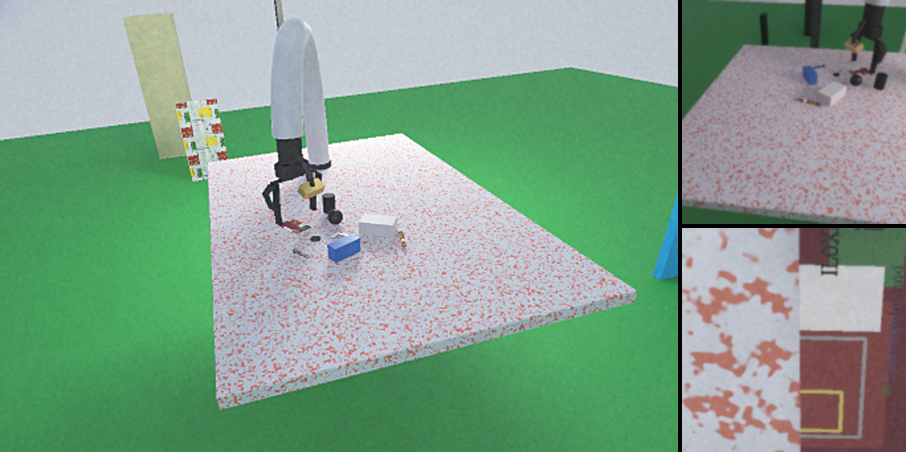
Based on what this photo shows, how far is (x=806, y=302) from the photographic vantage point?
0.119 metres

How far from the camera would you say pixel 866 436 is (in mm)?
135

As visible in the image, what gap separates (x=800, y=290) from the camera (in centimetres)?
11.8

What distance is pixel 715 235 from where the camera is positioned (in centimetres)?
11.4

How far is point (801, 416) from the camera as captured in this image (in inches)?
5.26
